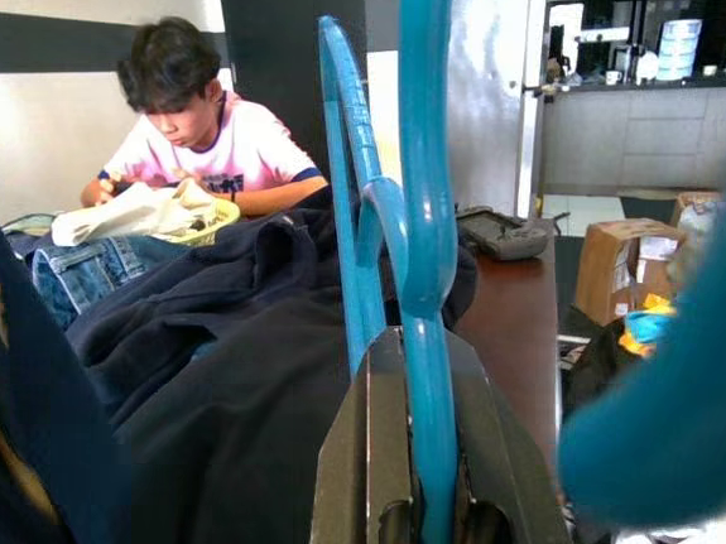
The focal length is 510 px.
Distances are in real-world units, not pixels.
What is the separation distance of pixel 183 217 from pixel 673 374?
651 mm

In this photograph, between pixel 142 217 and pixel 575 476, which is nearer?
pixel 575 476

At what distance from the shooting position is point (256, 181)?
44.85 inches

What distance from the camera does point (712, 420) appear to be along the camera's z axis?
5.7 centimetres

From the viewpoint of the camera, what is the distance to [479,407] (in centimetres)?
7.7

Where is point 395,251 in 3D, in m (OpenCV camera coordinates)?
(0.005, -0.003, 0.075)

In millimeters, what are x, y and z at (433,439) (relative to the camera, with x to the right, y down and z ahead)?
(10, 23, 69)

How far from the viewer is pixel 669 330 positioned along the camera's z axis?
6.1 cm

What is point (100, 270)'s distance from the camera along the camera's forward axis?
0.473m

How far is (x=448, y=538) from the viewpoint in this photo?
0.068 meters

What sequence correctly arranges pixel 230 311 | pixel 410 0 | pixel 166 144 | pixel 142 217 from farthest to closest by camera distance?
pixel 166 144, pixel 142 217, pixel 230 311, pixel 410 0

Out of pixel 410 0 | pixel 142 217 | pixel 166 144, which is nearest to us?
pixel 410 0

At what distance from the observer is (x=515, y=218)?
0.749 m

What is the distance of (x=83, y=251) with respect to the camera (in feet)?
1.547

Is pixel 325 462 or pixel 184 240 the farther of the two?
pixel 184 240

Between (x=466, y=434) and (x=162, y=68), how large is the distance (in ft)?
3.367

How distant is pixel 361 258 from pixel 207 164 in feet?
3.587

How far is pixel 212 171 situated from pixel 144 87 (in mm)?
235

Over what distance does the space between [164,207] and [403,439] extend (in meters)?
0.612

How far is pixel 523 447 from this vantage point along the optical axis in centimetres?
7.3

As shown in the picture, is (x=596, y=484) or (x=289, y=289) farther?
(x=289, y=289)

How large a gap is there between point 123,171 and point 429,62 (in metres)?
1.287

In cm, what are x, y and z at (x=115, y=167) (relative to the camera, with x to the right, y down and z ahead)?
(-57.4, -24.3, 119.8)
